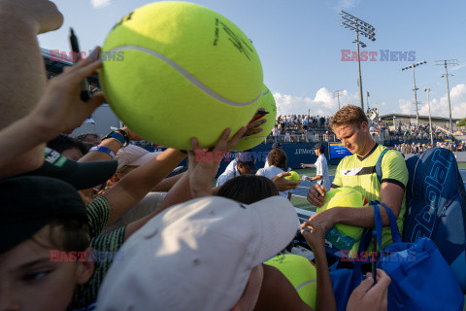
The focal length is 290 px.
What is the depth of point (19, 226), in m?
0.55
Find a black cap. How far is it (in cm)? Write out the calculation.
Pixel: (76, 170)
Edge pixels: (26, 173), (113, 174)
Size in pixels = √((113 − 26)² + (174 − 173)²) = 87 px
True size ≈ 22.0 cm
Distance from the camera = focal length × true size ÷ size in pixels = 290 × 22.0 ÷ 87 = 73.3 cm
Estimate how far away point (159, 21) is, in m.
0.57
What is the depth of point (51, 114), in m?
0.52
